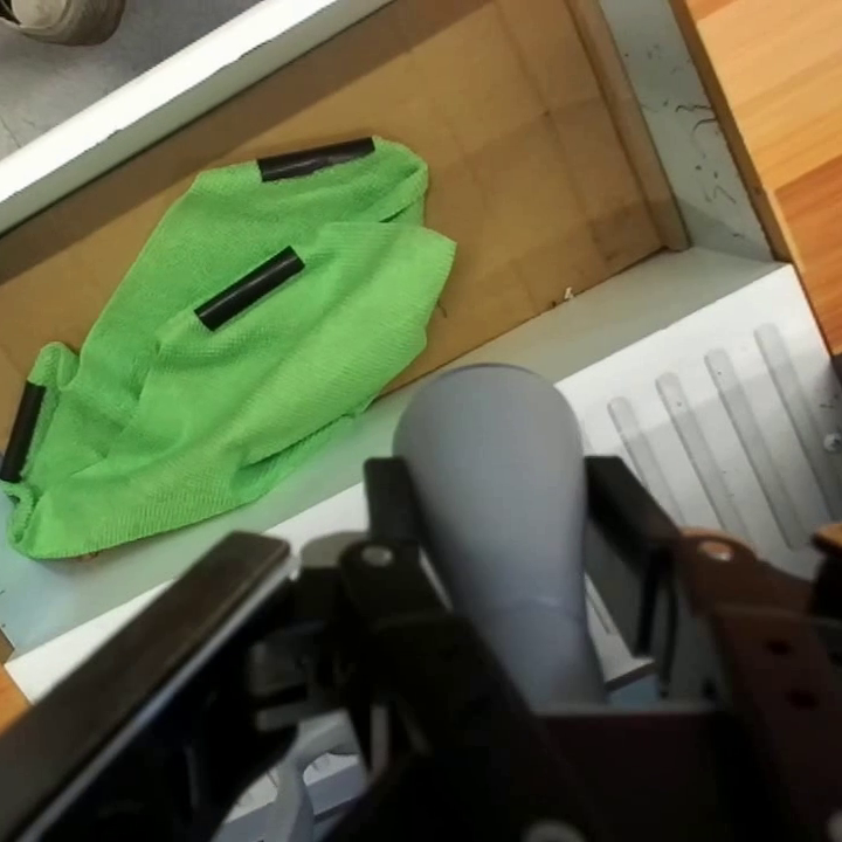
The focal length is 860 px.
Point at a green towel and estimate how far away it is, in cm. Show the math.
Location: (191, 407)
Edges: (22, 551), (417, 157)
Size in pixels = sqrt((417 - 22)^2 + (551 - 157)^2) = 558 px
True size ≈ 24.6 cm
Depth = focal length * true size / size in pixels = 860 * 24.6 / 558 = 37.9 cm
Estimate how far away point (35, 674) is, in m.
0.345
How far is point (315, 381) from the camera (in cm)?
35.2
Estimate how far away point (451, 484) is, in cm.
15.0
